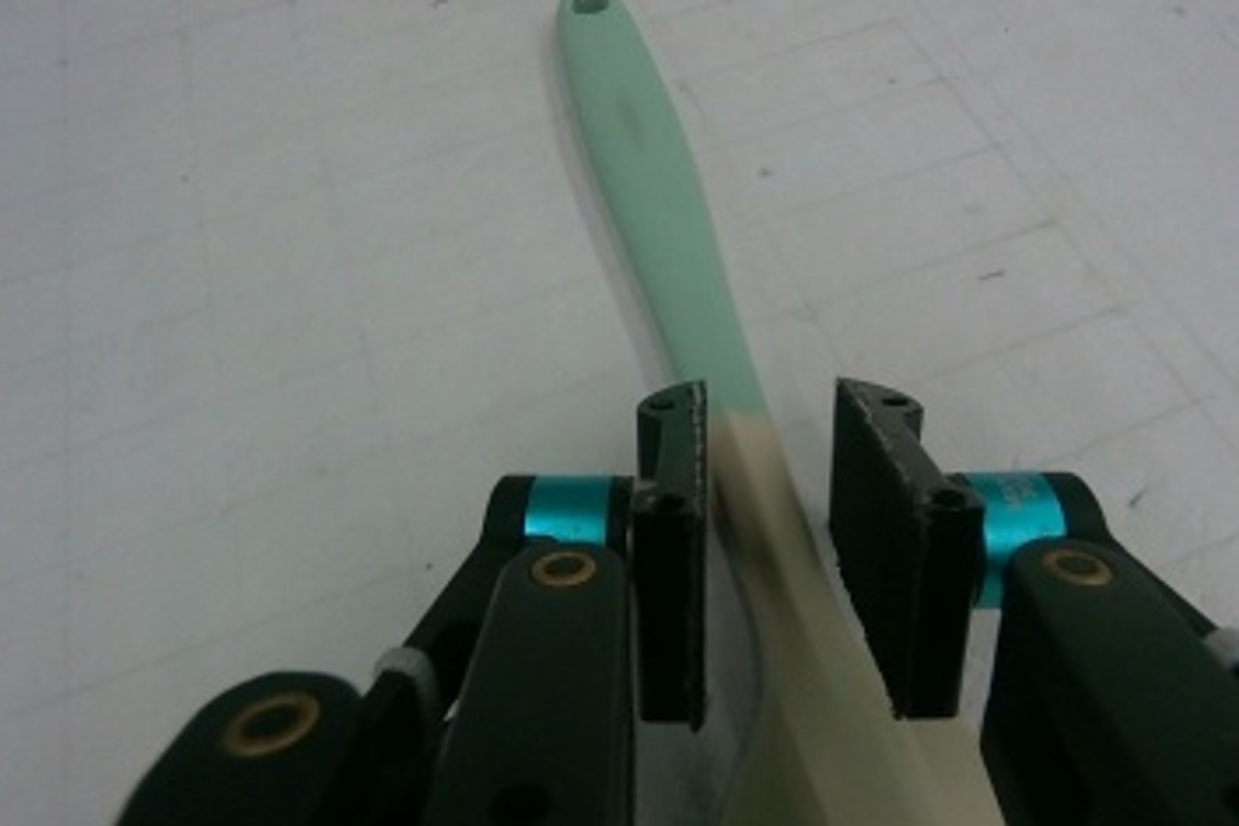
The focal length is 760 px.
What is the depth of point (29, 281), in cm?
13.2
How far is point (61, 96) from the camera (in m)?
0.15
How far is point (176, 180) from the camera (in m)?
0.14
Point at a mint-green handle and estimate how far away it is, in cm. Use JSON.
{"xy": [624, 106], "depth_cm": 14.5}
